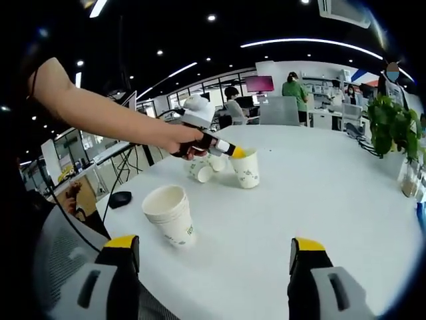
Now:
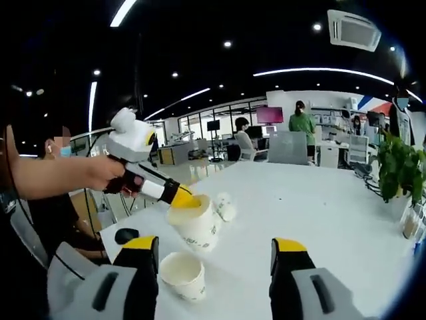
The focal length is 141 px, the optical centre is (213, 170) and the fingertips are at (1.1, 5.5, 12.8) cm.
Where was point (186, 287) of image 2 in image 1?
[171, 224]
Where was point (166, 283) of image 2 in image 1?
[150, 217]
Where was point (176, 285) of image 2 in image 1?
[161, 218]
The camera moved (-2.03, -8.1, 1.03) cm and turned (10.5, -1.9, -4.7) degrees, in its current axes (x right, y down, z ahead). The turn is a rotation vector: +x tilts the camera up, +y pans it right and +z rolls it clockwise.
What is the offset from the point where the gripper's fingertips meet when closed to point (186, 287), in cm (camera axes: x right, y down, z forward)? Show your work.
In image 1: (171, 224)
Lens distortion: too large to triangulate
Estimated depth ≈ 15.3 cm
Right of the camera ≈ -4.2 cm
Down from the camera ≈ 17.5 cm
From the fingertips = (right, down, depth) - fingertips = (-4.2, 17.5, 15.3) - (1.1, 5.5, 12.8) = (-5.3, 12.0, 2.5) cm
Between the fingers? no
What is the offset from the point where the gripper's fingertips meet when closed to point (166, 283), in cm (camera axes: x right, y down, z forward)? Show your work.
In image 1: (150, 217)
Lens distortion: too large to triangulate
Estimated depth ≈ 15.4 cm
Right of the camera ≈ -7.3 cm
Down from the camera ≈ 17.1 cm
From the fingertips = (right, down, depth) - fingertips = (-7.3, 17.1, 15.4) - (1.1, 5.5, 12.8) = (-8.4, 11.6, 2.6) cm
Between the fingers? no
